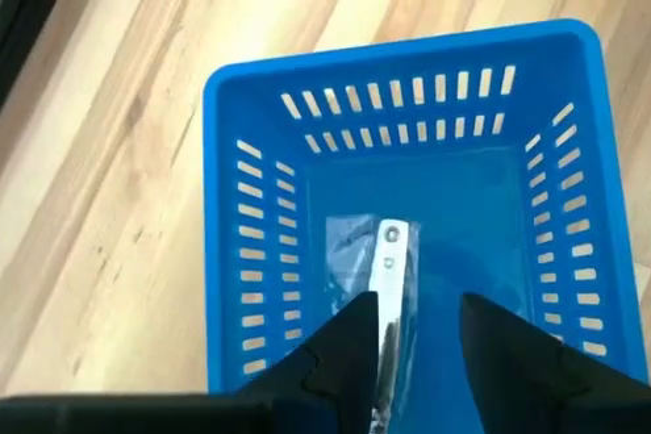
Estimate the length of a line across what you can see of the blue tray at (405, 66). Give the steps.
Physical size ≈ 11.3 cm
Edge pixels: (205, 288), (628, 232)
Size in the image = √((628 - 205)² + (288 - 232)²) = 427 px
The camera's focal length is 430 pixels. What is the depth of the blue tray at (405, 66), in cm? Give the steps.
Depth = focal length · physical size / size in the image = 430 · 11.3 / 427 = 11.4 cm
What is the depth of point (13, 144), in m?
0.195
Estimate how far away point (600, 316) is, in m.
0.113
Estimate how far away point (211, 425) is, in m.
0.035
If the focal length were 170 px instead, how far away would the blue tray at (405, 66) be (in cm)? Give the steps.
Depth = focal length · physical size / size in the image = 170 · 11.3 / 427 = 4.5 cm
